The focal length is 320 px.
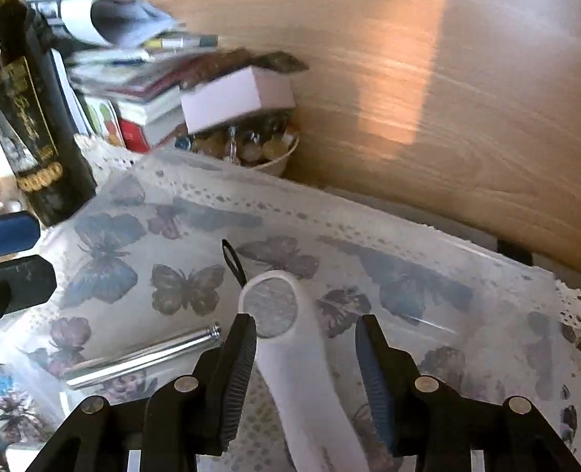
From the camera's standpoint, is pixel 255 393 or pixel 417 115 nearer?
pixel 255 393

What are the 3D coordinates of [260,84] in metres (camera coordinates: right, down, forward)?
(-0.023, -0.111, 0.215)

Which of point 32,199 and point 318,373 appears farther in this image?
point 32,199

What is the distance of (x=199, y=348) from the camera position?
0.173m

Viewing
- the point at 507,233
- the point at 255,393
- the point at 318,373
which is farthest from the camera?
the point at 507,233

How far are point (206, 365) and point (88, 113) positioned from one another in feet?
0.825

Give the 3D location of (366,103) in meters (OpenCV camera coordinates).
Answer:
(0.063, -0.113, 0.250)

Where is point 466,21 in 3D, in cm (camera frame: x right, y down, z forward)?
(12.5, -15.9, 16.7)

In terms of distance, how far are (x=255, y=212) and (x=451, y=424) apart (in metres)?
0.211

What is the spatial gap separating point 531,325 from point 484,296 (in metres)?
0.048

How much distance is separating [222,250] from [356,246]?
0.097 meters

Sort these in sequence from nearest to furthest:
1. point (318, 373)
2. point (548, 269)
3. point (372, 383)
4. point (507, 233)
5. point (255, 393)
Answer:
point (372, 383), point (318, 373), point (255, 393), point (548, 269), point (507, 233)

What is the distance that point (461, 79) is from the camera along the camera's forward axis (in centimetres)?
19.9

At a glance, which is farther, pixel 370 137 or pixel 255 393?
pixel 370 137

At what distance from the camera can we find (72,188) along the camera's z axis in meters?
0.241

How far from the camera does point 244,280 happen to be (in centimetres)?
20.7

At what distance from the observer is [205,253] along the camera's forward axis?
0.734ft

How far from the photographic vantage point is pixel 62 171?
0.223 m

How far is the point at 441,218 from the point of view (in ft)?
0.896

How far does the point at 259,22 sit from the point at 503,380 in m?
0.335

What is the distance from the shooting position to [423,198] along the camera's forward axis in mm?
283

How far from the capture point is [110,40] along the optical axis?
20.2 cm

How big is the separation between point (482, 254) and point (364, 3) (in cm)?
21.7
